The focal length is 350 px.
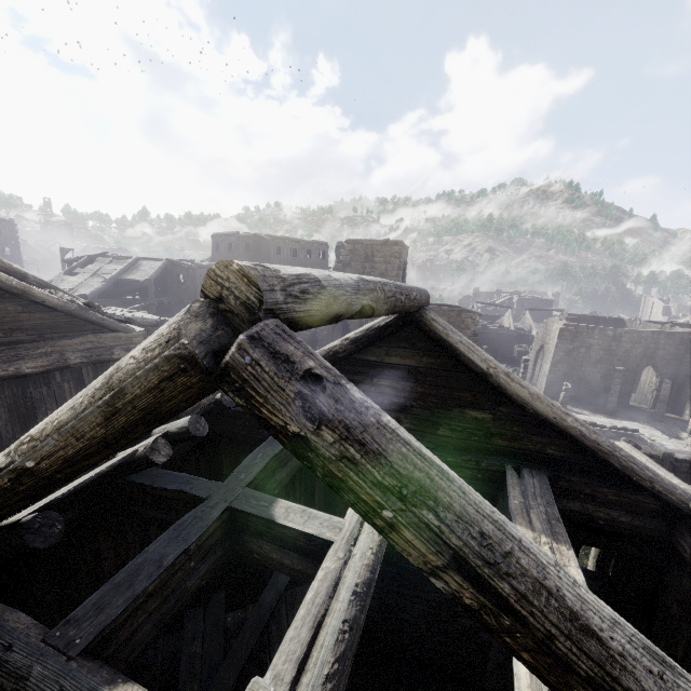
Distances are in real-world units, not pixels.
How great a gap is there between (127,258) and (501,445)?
30.6m

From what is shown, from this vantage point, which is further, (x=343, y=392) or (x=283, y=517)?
(x=283, y=517)

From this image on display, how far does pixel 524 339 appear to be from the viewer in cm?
4944

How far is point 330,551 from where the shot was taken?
401 centimetres

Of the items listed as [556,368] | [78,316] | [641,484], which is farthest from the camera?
[556,368]

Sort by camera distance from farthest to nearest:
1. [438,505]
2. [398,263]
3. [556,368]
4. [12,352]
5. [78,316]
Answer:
[556,368] → [398,263] → [78,316] → [12,352] → [438,505]

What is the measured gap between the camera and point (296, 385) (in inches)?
59.4

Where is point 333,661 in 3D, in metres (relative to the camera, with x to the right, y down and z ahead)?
(-0.10, 2.66, 2.91)

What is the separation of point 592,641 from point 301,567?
12.4ft

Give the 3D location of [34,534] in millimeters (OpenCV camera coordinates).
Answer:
(-2527, 1537, 2803)

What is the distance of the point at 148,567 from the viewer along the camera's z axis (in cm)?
365

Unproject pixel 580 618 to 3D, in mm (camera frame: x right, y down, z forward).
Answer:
(935, 1085, 1375)

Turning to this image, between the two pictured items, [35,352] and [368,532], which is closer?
[368,532]

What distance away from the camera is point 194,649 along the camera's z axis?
6461 mm

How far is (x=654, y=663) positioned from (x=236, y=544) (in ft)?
14.9

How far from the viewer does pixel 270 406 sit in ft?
5.07

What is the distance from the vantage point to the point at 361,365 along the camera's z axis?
6.53 meters

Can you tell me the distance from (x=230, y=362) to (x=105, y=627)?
3269 millimetres

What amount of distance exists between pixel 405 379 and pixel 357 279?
11.6 ft

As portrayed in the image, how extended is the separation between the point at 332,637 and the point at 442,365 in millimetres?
4163

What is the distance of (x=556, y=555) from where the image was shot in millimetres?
3971

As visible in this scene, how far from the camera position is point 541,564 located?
145 centimetres

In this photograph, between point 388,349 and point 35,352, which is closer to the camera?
point 388,349
